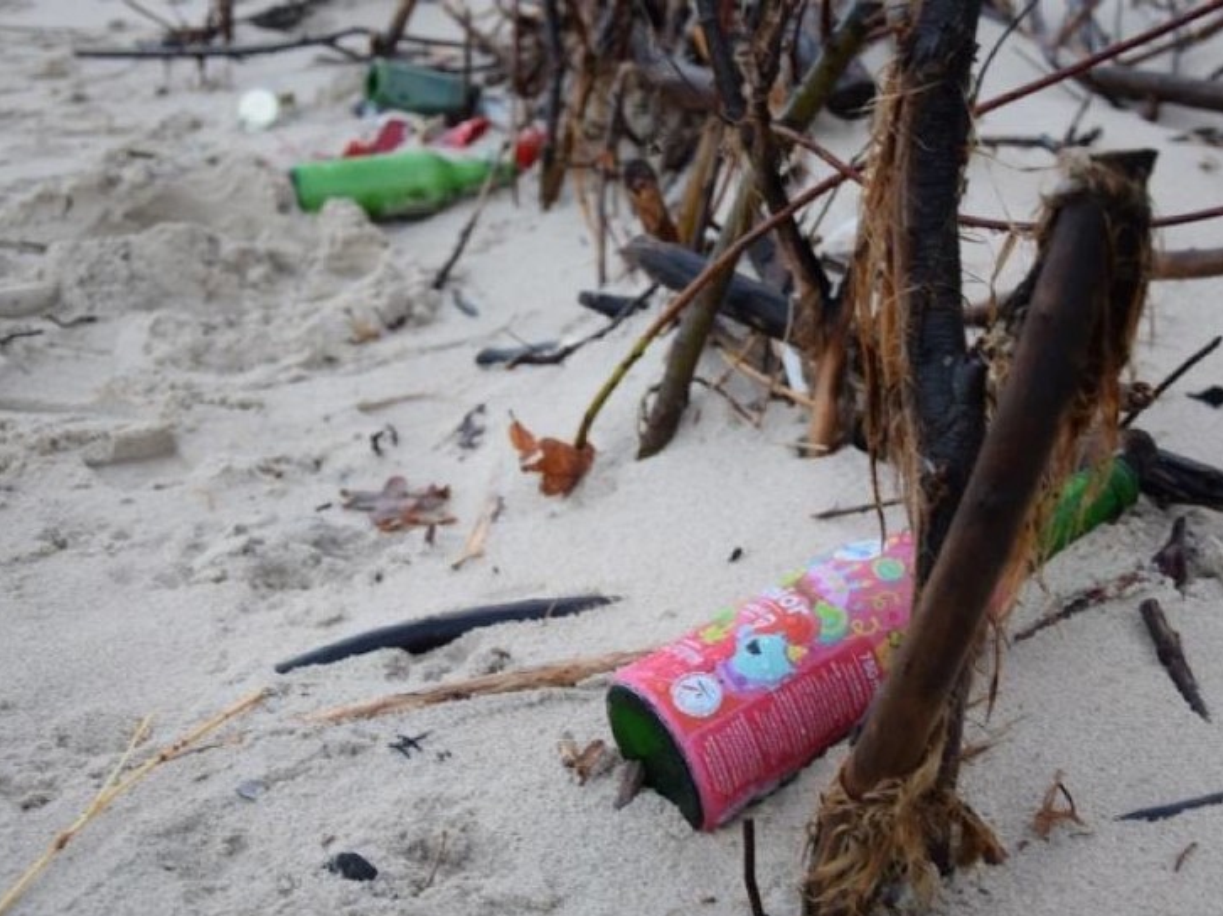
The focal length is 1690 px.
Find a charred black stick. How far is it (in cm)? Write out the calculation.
Location: (243, 47)
Opposite edges: (71, 54), (459, 41)
Size in the image = sqrt((459 - 71)^2 + (54 - 41)^2) = 388 px
Real size ≈ 56.3 cm
Distance from the camera = focal length * real size / size in the image = 1690 * 56.3 / 388 = 245.2 cm
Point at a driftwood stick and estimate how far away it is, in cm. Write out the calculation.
Location: (989, 500)
Opposite edges: (858, 793), (1100, 207)
Size in the image = sqrt((1100 - 858)^2 + (793 - 207)^2) = 634 px
Real size ≈ 33.5 cm
Distance from the camera = focal length * real size / size in the image = 1690 * 33.5 / 634 = 89.3 cm
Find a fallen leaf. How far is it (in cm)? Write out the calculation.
Location: (403, 505)
Opposite edges: (342, 502), (448, 509)
Size in the image = sqrt((448 - 342)^2 + (509 - 502)^2) = 106 px
Real size ≈ 9.2 cm
Distance from the camera = focal length * real size / size in the image = 1690 * 9.2 / 106 = 146.7 cm
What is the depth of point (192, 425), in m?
1.572
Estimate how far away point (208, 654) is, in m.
1.260
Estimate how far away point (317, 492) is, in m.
1.485
